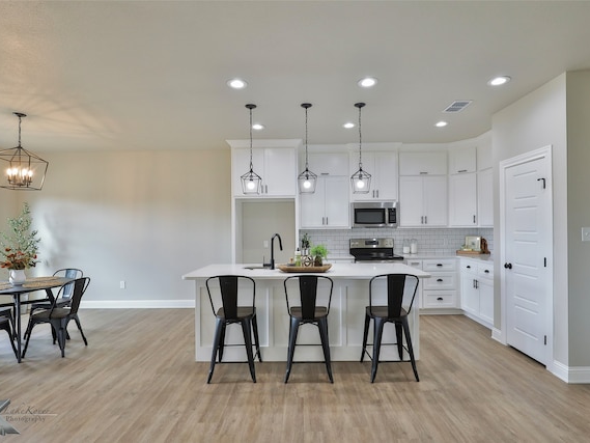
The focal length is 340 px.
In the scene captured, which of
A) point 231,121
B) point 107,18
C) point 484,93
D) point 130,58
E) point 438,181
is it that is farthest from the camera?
point 438,181

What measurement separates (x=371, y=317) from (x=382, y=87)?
87.9 inches

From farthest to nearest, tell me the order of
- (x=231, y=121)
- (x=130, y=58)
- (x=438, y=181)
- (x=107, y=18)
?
1. (x=438, y=181)
2. (x=231, y=121)
3. (x=130, y=58)
4. (x=107, y=18)

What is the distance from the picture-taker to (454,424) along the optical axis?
2.38 metres

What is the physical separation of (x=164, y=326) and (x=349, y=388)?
310cm

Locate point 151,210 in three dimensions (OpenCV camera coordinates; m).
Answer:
(-2.57, -0.21, 6.10)

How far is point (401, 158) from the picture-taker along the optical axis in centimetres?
575

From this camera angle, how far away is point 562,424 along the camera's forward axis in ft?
7.71

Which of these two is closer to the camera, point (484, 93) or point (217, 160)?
point (484, 93)

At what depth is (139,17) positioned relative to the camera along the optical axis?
220 centimetres

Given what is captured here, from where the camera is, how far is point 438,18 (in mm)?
2177

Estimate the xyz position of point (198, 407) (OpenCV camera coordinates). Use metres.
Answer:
(-0.77, 1.48, 2.70)

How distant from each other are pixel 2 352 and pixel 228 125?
383cm

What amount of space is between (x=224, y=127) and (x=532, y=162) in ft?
12.1

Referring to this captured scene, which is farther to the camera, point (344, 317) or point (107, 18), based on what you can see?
point (344, 317)

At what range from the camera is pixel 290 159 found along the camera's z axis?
17.7 feet

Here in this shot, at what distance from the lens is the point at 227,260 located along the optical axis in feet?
19.8

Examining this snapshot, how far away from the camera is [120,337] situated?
444 centimetres

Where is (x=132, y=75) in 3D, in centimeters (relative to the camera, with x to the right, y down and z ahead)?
(-145, -131, 304)

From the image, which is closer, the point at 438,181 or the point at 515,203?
the point at 515,203

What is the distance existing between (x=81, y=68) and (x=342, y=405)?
3.54 metres

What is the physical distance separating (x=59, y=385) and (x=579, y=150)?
17.0ft

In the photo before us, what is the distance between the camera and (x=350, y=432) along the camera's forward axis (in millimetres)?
2310
